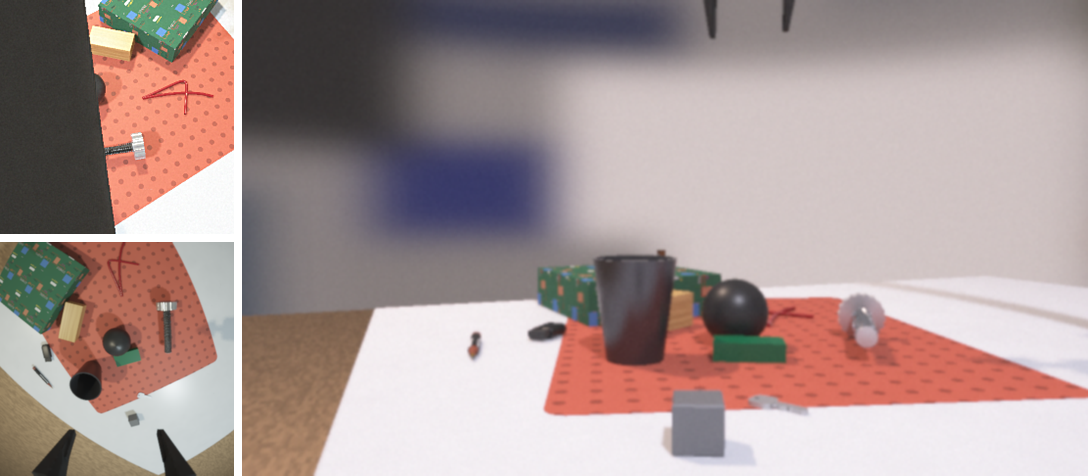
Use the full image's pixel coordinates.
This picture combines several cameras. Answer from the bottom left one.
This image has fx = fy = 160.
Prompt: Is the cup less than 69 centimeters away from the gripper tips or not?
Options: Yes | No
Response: Yes

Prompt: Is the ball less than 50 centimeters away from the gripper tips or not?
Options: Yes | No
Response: Yes

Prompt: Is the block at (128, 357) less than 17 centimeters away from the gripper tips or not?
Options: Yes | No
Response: No

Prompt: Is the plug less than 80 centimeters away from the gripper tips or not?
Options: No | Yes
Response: Yes

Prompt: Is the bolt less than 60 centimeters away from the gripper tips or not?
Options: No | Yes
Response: Yes

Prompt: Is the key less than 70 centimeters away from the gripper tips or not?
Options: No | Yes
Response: Yes

